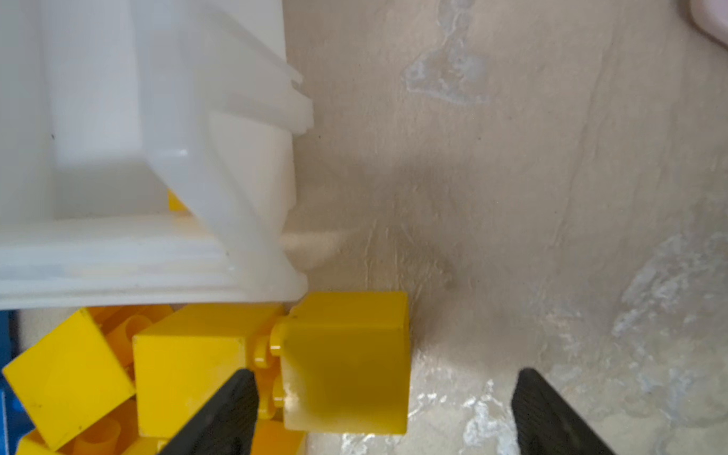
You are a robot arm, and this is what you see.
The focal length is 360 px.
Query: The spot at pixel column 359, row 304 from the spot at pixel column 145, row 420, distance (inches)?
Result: ~3.2 inches
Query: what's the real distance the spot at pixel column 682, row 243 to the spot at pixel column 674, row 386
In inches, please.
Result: ~1.9 inches
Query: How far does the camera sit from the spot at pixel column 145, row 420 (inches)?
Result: ~5.2 inches
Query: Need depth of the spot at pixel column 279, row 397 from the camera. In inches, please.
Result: ~4.9 inches
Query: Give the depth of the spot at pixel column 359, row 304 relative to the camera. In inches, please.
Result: ~5.2 inches
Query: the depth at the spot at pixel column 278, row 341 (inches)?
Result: ~4.8 inches
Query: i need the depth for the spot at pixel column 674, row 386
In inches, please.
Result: ~5.0 inches
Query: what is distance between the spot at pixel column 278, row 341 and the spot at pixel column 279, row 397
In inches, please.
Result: ~0.7 inches
